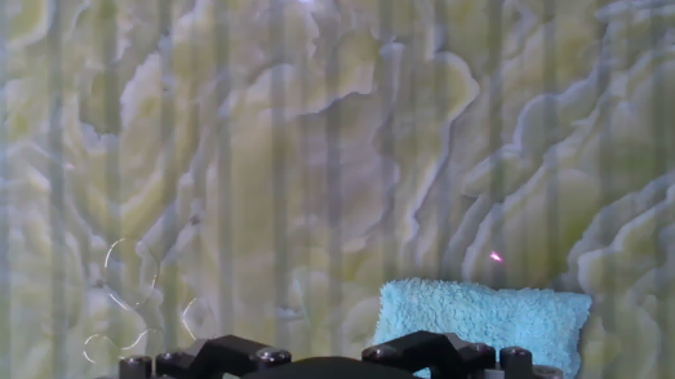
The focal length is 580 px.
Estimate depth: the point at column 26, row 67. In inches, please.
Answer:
Around 16.4 inches.
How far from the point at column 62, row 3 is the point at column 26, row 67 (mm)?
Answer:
Around 53 millimeters.
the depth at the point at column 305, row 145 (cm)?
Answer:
Around 42.1 centimeters.
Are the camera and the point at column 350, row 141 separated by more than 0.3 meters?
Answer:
Yes.
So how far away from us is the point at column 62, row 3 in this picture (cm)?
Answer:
Around 41.5 centimeters.
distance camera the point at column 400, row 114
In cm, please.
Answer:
Around 42.2 centimeters.
